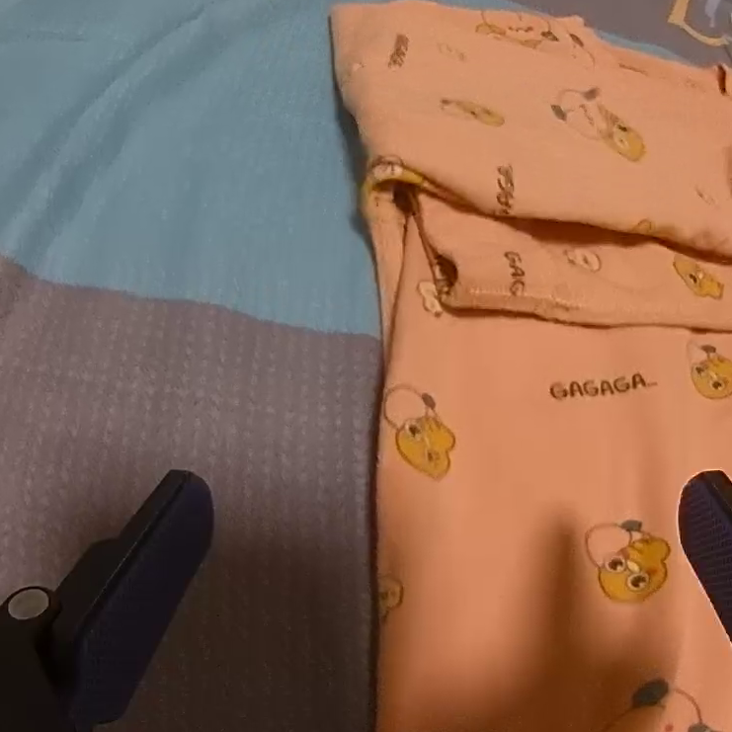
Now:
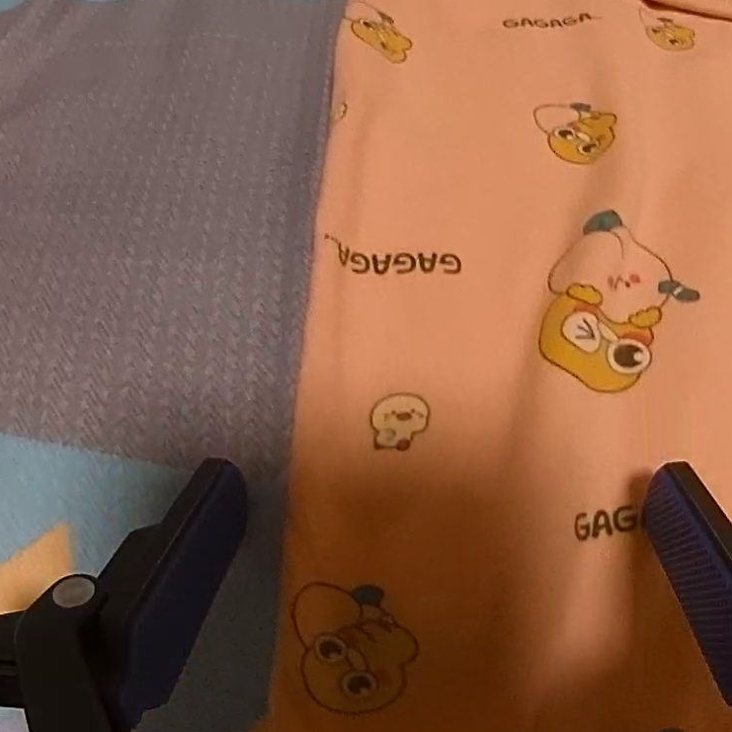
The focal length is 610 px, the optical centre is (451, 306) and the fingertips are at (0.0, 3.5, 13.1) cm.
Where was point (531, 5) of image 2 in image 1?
[580, 356]
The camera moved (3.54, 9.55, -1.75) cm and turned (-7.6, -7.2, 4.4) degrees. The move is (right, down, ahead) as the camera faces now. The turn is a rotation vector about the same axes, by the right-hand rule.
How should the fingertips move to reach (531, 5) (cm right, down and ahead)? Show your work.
Match in image 1: (580, 356)
Lens distortion: too large to triangulate
Depth by eye ≈ 20.3 cm
Right of the camera ≈ 3.0 cm
Down from the camera ≈ -11.0 cm
Offset = (right, down, depth) − fingertips = (3.0, -11.0, 20.3) − (0.0, 3.5, 13.1) = (3.0, -14.5, 7.2) cm
Would closing now pinch that exact spot? no
